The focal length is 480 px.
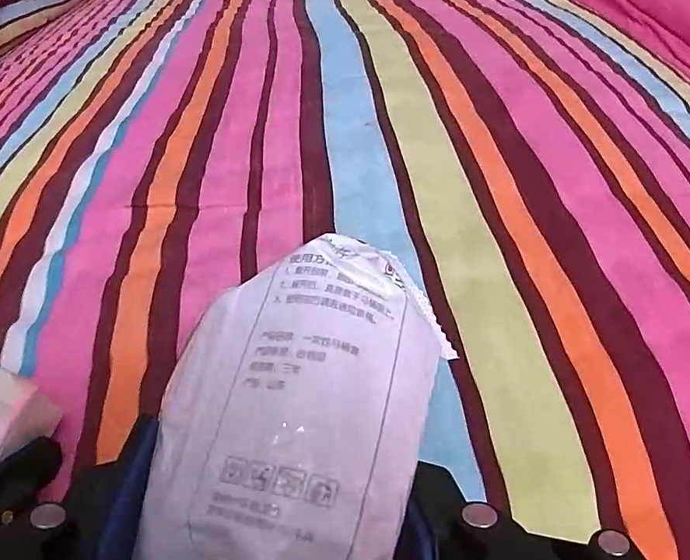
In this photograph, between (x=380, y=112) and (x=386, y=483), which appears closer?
(x=386, y=483)

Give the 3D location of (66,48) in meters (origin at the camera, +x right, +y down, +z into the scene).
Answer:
(-0.356, -0.319, 0.503)

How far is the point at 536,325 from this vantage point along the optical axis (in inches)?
6.76

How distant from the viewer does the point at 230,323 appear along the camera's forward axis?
101 millimetres

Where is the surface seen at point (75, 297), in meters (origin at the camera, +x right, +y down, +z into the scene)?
(-0.124, 0.007, 0.196)

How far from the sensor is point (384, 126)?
268 mm

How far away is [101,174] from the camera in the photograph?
26.1cm

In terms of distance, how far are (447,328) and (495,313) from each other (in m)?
0.021

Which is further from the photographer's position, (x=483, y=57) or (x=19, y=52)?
(x=19, y=52)

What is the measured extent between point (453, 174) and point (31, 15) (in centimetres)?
85.0

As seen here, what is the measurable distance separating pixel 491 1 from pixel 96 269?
1.614 ft

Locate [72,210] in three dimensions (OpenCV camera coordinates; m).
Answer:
(-0.155, -0.042, 0.241)

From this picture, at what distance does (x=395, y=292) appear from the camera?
0.353ft

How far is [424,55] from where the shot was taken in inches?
13.39

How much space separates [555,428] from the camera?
144mm

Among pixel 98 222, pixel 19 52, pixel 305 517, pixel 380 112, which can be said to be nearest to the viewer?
pixel 305 517

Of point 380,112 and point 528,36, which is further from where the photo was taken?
point 528,36

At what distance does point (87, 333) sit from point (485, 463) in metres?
0.164

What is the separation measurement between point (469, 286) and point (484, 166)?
0.085 metres

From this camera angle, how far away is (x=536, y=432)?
144 millimetres

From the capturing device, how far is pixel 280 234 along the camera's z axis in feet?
0.698

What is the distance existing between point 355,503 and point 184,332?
11.9cm

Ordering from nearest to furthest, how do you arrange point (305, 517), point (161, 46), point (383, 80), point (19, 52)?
1. point (305, 517)
2. point (383, 80)
3. point (161, 46)
4. point (19, 52)
